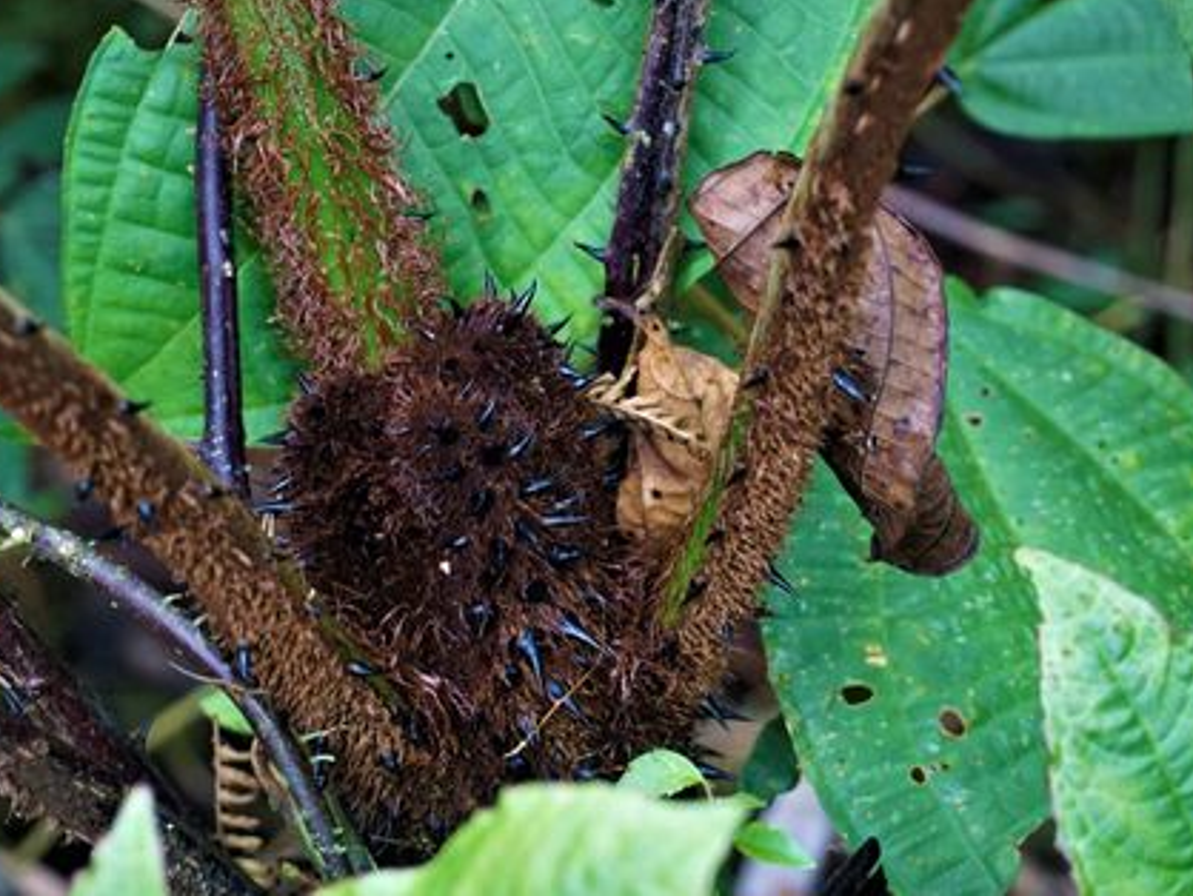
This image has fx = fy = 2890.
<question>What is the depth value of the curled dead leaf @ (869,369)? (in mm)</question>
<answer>About 483 millimeters from the camera.</answer>
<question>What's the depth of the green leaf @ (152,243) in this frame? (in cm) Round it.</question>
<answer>Its depth is about 54 centimeters.</answer>
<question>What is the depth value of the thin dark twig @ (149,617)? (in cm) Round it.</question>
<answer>The depth is 50 centimeters.</answer>
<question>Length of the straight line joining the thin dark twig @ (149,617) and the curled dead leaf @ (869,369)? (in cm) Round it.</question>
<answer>Best guess: 13 centimeters.</answer>
